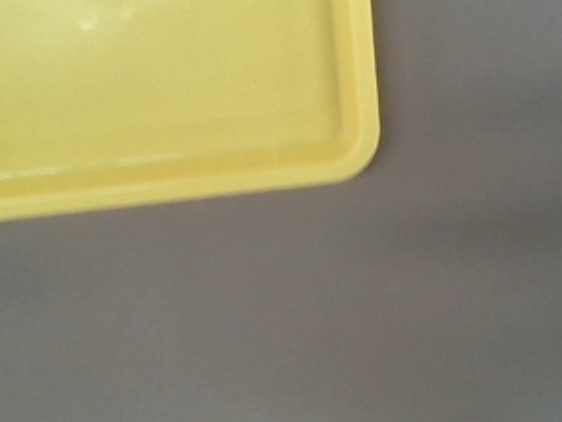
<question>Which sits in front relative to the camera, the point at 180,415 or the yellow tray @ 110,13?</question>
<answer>yellow tray @ 110,13</answer>
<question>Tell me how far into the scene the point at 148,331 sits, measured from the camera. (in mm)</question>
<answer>580</answer>
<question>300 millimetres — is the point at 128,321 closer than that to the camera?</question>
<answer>No.</answer>
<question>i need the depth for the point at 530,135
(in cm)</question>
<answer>52.5</answer>
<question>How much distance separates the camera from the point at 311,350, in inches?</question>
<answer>23.1</answer>
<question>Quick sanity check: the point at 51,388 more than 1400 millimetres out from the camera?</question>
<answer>No.</answer>
